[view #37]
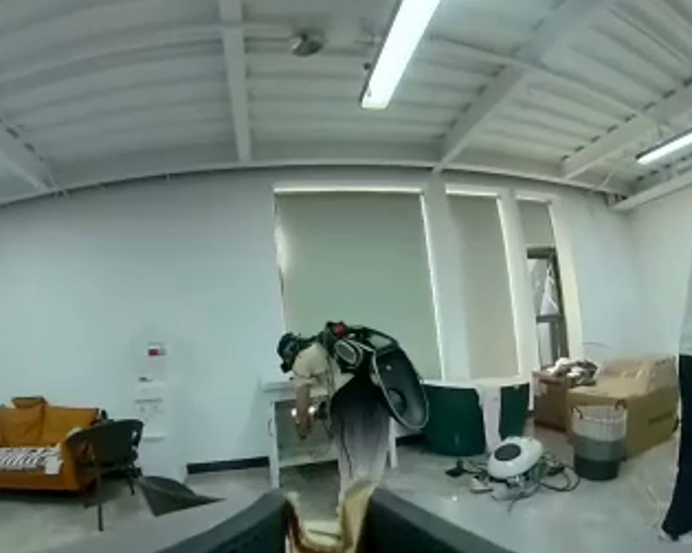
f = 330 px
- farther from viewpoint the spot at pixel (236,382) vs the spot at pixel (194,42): the spot at pixel (236,382)
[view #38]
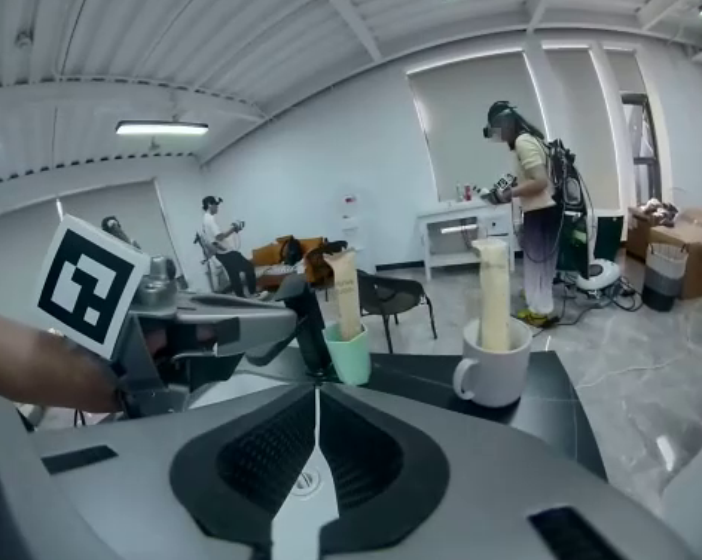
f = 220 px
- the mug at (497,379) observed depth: 0.23 m
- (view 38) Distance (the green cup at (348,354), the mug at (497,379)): 0.19 m
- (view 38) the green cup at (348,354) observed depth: 0.32 m
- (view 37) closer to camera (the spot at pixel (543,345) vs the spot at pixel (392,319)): the spot at pixel (392,319)
